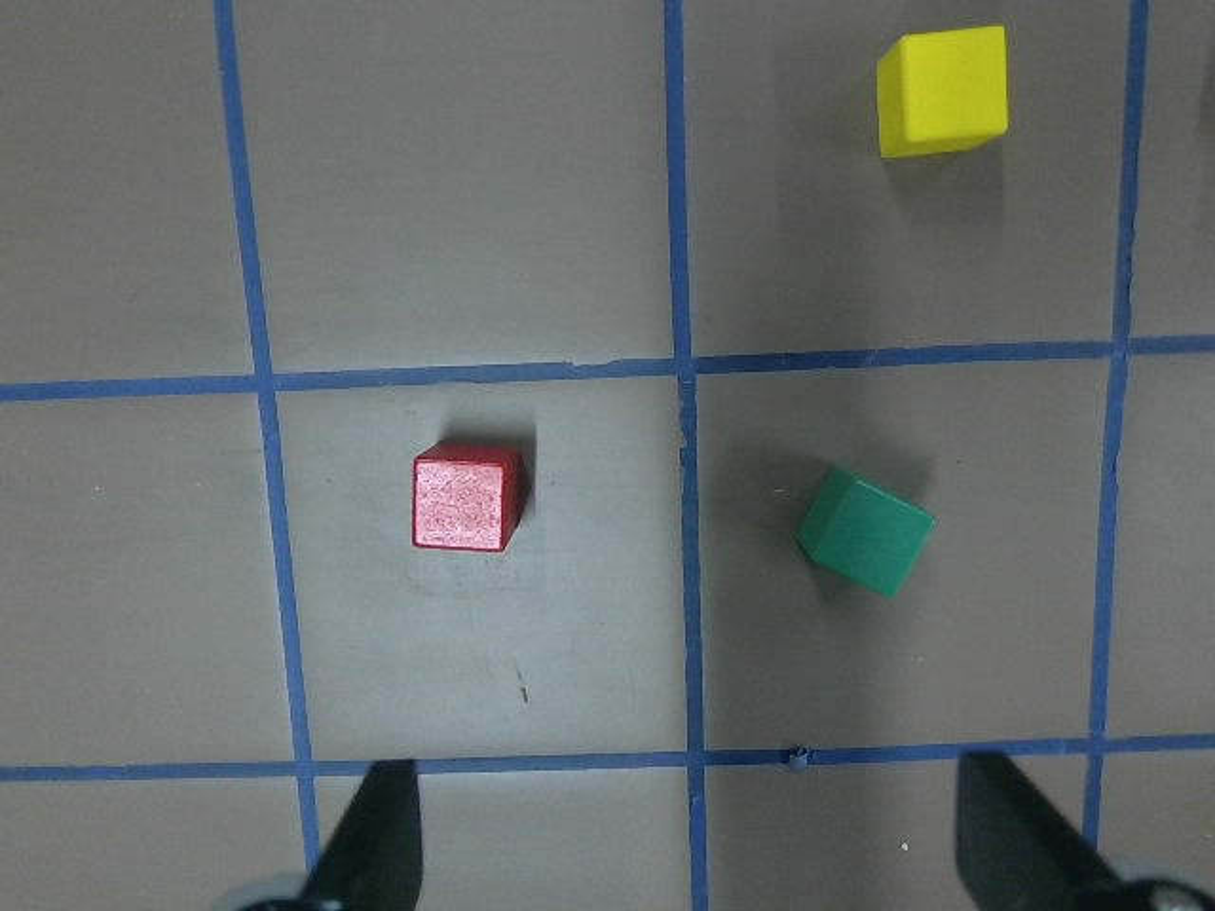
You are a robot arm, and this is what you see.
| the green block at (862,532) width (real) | 62 millimetres |
